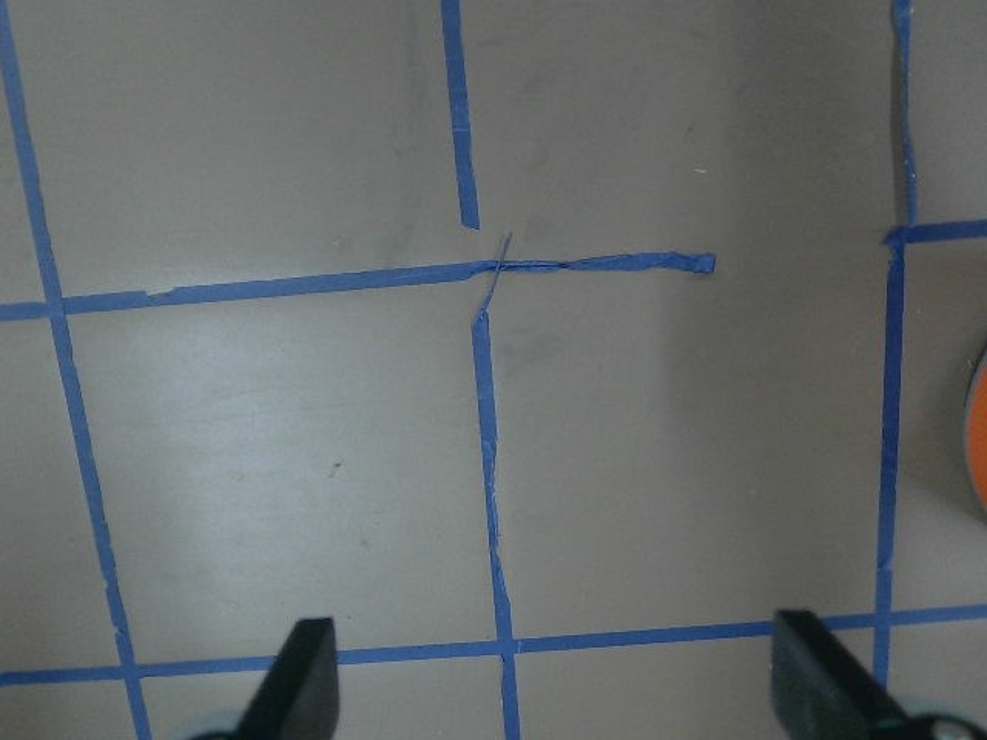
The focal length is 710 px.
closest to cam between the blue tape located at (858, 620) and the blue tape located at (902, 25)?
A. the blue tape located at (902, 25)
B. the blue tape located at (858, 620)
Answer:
A
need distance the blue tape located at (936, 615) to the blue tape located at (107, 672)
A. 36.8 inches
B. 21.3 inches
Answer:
B
